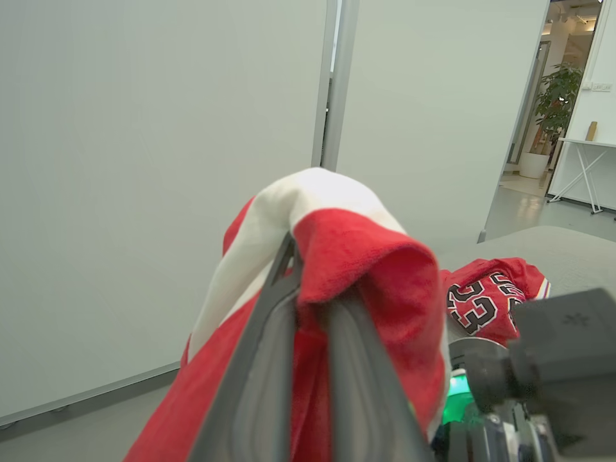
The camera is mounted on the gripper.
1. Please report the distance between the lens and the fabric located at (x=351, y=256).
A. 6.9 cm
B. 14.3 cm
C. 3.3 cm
A
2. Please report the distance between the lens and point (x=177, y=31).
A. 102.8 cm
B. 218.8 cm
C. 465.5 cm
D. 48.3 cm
D
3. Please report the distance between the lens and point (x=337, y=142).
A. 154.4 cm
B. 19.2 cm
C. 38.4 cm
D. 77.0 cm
D
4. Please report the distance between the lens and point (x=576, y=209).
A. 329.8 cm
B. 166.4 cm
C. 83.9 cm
A
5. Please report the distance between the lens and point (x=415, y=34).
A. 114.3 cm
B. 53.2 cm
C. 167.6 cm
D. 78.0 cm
D
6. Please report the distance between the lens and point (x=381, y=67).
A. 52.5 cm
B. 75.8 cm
B
